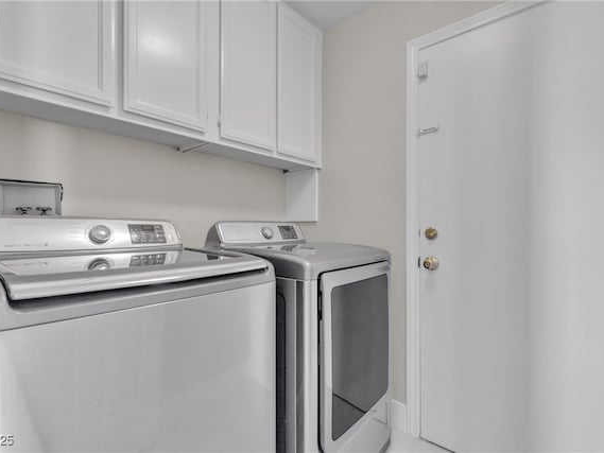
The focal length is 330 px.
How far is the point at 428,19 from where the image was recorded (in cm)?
186

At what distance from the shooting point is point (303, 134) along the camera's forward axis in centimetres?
219

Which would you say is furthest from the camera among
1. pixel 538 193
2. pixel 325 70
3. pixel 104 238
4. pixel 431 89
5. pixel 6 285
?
pixel 325 70

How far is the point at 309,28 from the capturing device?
2248 mm

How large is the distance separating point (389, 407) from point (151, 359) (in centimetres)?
139

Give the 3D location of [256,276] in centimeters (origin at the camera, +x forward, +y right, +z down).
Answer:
(105, -15, 16)

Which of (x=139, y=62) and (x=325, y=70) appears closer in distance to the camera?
(x=139, y=62)

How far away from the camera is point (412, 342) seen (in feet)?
6.17

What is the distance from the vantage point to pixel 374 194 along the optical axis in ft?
6.86

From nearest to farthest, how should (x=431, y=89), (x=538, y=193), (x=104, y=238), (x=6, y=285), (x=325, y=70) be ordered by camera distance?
(x=6, y=285)
(x=104, y=238)
(x=538, y=193)
(x=431, y=89)
(x=325, y=70)

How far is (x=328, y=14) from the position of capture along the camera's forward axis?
2188mm

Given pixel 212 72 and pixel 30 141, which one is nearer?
pixel 30 141

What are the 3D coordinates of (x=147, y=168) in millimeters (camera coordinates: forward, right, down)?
(1725, -835, -314)

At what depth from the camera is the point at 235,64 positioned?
1746mm

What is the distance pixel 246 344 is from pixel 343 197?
4.71 feet

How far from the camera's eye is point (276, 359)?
1251mm

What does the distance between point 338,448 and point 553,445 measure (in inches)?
38.9

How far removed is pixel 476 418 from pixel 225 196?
6.06 feet

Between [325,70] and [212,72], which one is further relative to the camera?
[325,70]

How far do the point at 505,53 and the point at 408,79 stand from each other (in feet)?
1.59

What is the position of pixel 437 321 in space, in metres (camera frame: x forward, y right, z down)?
(1.80, 0.74, 0.52)

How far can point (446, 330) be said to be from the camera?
5.80 feet

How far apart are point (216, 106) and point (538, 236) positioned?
1658mm
